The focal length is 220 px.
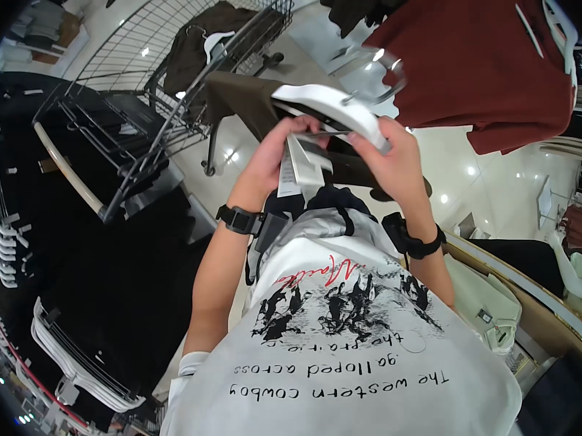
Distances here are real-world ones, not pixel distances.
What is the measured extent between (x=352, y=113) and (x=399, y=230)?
20.0 cm

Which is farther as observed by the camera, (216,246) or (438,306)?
(216,246)

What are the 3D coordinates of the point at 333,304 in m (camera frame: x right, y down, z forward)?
(0.050, 0.102, 0.248)

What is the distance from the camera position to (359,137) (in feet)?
0.808

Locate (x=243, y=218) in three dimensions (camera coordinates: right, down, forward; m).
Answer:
(-0.068, 0.001, 0.316)

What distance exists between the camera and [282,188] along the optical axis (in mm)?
337

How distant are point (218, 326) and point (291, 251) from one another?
165mm

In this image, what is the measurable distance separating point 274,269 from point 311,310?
0.113 metres

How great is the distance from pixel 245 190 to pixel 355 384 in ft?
0.882

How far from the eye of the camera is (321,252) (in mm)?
326

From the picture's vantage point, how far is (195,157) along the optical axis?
1.241 meters

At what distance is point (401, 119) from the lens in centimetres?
77.2

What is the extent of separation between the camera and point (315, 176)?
0.980 ft

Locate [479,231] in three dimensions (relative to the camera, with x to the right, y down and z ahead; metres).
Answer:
(1.836, 0.127, 1.593)

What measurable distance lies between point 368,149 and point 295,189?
0.143 meters

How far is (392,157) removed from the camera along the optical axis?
0.787ft

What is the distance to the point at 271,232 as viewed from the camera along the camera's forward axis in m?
0.335

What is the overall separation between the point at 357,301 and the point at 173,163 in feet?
4.464

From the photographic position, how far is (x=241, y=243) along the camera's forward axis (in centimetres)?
34.0
